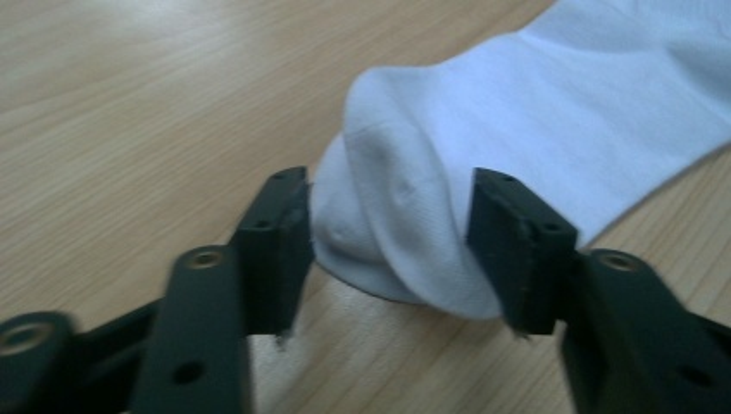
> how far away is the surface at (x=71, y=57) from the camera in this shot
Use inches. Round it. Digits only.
6
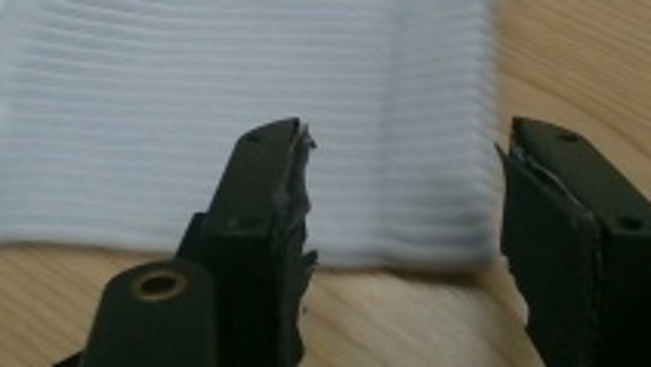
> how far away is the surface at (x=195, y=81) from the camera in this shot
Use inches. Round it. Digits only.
6
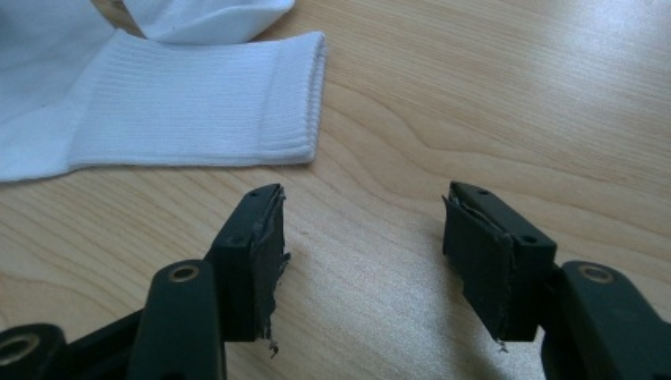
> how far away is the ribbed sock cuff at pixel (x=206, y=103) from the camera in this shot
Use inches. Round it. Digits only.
6
